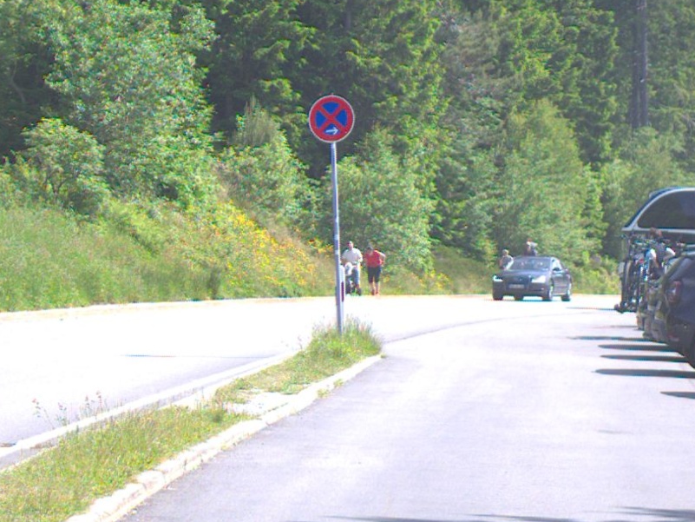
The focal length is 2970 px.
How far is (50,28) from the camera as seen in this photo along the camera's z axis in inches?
3118

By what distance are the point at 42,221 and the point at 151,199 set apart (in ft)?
36.3

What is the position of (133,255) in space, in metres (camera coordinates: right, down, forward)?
(-5.27, -0.12, 72.87)

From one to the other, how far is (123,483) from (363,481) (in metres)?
3.15

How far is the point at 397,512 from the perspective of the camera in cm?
1668

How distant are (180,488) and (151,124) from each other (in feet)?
204

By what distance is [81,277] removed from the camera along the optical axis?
2604 inches

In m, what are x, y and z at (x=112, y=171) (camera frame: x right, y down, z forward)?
(-6.00, -2.25, 75.71)

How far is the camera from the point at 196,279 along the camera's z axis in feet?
246

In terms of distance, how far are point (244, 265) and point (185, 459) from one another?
61.3 metres

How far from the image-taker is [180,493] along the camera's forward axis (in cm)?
1729

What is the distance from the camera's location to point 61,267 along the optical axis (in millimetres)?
65079

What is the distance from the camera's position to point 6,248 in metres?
61.2

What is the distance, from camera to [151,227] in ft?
252

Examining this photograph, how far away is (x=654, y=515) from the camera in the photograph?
56.1ft

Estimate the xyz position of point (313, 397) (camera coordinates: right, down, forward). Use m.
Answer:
(-0.33, 1.32, 28.92)

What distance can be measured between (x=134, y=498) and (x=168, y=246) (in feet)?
200
